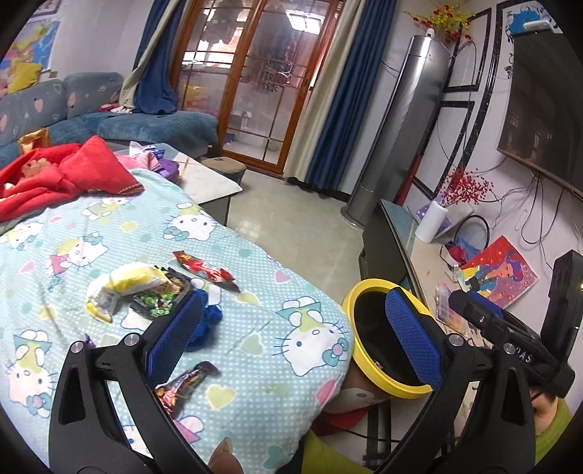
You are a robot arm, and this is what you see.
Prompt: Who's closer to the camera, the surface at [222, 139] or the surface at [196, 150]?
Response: surface at [196, 150]

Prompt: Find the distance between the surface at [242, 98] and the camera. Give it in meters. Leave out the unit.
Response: 2.08

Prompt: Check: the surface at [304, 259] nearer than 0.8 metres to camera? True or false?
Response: false

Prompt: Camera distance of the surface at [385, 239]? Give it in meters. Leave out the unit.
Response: 1.05

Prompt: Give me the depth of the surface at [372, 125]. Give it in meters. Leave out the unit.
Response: 1.82

